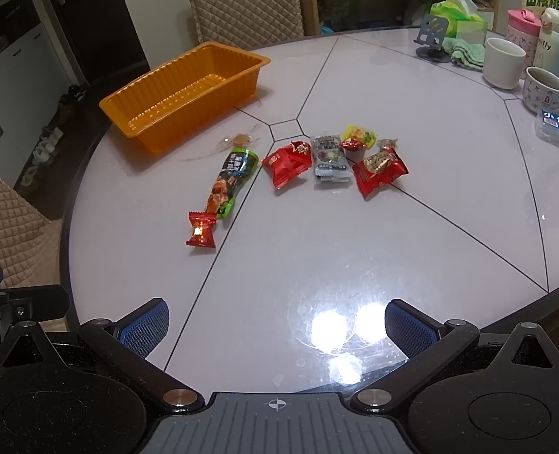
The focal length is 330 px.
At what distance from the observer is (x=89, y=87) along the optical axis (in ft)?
8.843

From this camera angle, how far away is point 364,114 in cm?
49.3

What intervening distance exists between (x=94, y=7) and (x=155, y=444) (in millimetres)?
3371

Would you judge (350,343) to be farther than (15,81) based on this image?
No

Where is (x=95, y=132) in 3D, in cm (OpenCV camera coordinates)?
(-134.9, -68.5, 208.4)

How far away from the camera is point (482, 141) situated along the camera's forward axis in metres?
0.423

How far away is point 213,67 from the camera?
642 millimetres

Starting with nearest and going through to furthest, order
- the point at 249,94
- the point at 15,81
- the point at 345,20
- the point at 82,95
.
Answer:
the point at 249,94
the point at 345,20
the point at 15,81
the point at 82,95

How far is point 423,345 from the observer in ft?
0.326

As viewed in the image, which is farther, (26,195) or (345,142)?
(26,195)

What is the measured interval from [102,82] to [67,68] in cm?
41.2

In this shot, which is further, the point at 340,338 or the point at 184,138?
the point at 184,138

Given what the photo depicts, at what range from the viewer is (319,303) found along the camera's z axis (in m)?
0.317

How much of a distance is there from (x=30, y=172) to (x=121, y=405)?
252.1 cm

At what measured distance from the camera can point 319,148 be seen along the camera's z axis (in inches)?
16.40

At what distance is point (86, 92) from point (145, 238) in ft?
10.105

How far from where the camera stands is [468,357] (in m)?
0.075

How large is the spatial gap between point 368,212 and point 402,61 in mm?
430

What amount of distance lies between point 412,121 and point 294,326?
1.185ft

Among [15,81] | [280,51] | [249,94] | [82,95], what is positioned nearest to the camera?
[249,94]

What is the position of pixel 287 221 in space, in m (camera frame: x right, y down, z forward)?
(0.009, -0.006, 0.385)

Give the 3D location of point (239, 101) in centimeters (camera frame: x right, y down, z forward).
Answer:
(-7.2, -22.3, 55.8)

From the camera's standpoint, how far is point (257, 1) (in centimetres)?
108.2
